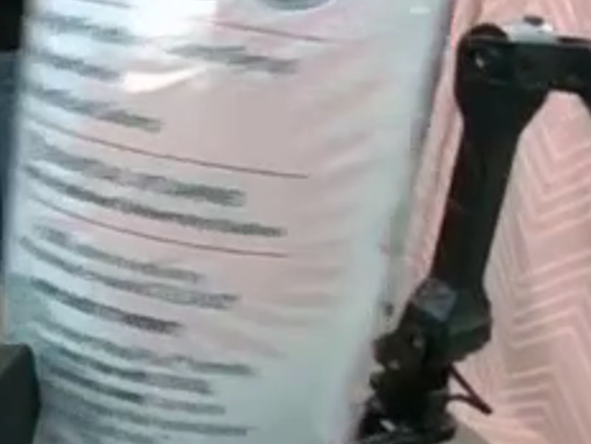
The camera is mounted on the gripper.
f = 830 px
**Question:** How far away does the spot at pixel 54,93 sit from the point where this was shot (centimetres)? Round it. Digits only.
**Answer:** 11

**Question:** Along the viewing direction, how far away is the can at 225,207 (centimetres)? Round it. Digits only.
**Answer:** 10

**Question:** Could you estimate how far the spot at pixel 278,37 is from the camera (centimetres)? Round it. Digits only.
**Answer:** 10

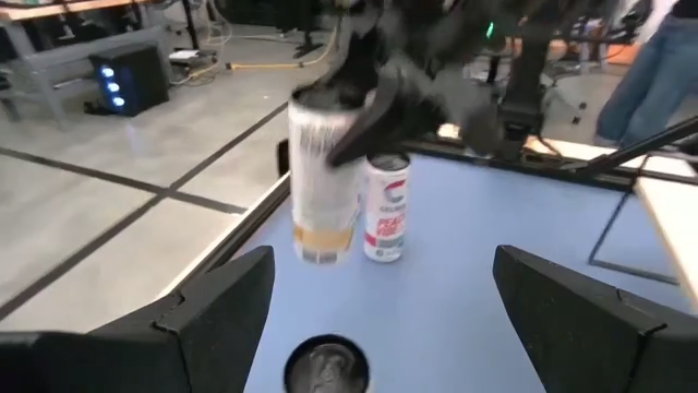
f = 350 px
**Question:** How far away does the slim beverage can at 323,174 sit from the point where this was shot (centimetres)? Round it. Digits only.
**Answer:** 26

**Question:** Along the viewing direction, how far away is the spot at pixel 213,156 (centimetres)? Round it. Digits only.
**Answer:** 240

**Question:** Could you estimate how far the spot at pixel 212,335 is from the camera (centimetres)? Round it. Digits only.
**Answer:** 7

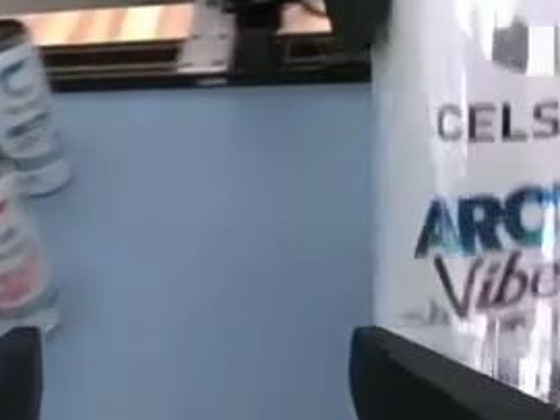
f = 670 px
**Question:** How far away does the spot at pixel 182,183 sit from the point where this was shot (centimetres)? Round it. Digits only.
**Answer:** 66

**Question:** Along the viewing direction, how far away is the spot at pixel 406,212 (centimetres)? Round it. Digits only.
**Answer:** 20

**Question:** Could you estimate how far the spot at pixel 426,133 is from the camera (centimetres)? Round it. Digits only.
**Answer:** 19

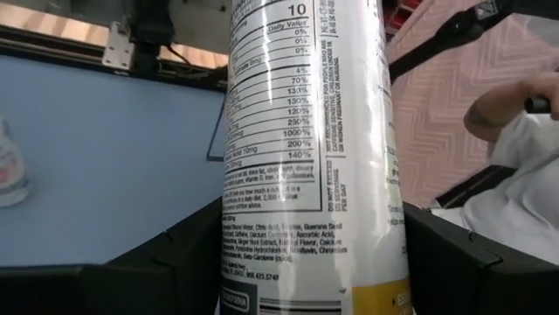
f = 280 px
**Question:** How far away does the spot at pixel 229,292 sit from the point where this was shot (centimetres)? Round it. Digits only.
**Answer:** 8

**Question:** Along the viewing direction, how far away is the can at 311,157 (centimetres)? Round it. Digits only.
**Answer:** 7

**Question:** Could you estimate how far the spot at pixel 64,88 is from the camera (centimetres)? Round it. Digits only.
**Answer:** 61

